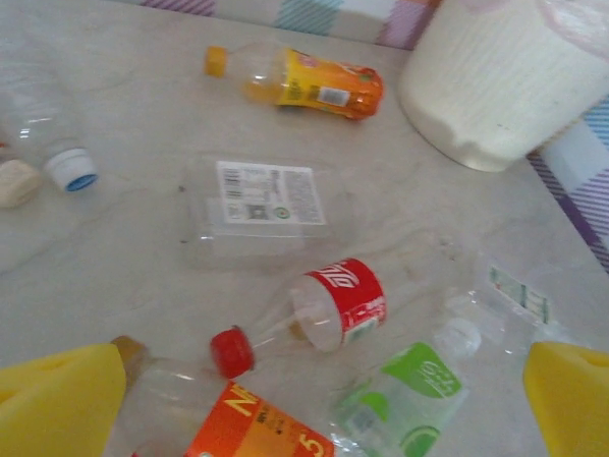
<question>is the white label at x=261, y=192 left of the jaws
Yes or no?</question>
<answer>Yes.</answer>
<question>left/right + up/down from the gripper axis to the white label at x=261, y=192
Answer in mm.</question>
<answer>Left by 48 millimeters / down by 55 millimeters.</answer>
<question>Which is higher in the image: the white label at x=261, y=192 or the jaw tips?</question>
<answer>The white label at x=261, y=192.</answer>
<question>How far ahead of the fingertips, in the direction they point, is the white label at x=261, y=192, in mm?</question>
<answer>Approximately 232 millimeters.</answer>
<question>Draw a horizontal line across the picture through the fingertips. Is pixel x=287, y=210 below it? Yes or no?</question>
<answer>No.</answer>
